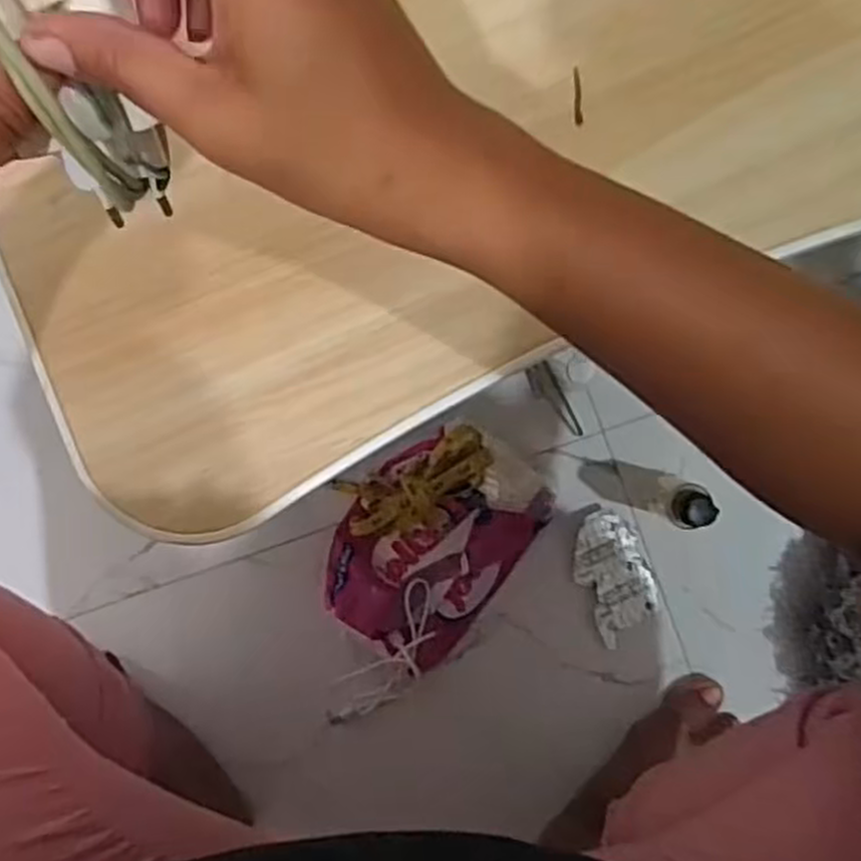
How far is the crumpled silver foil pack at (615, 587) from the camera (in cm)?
60.8
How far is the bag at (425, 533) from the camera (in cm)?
60.5
